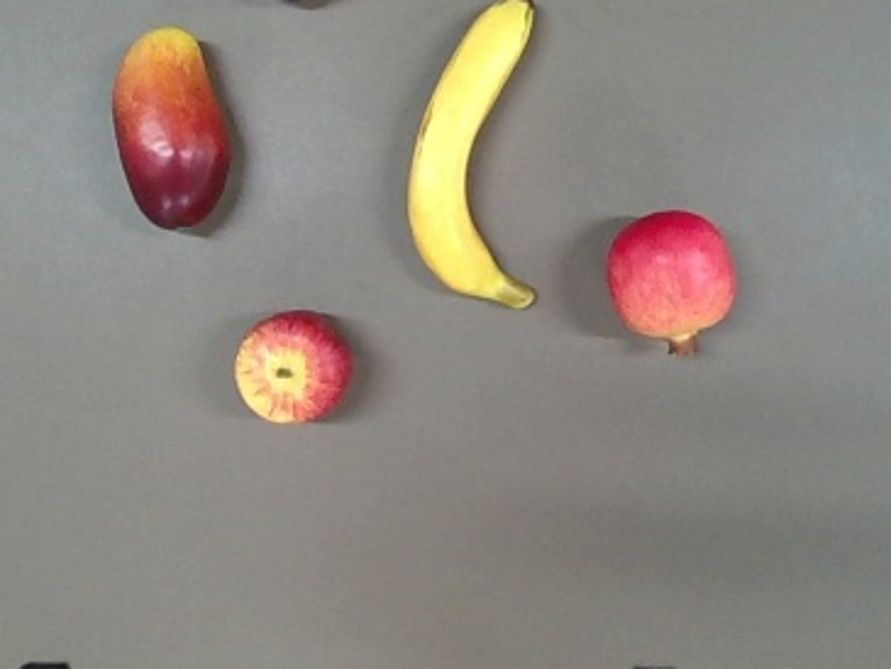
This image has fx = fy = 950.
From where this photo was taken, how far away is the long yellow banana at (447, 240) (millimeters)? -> Its depth is about 585 mm.
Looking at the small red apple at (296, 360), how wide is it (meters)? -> 0.069 m or so.
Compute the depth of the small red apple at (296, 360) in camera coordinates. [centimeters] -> Depth: 57.0 cm.
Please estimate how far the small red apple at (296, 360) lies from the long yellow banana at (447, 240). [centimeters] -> roughly 11.9 cm
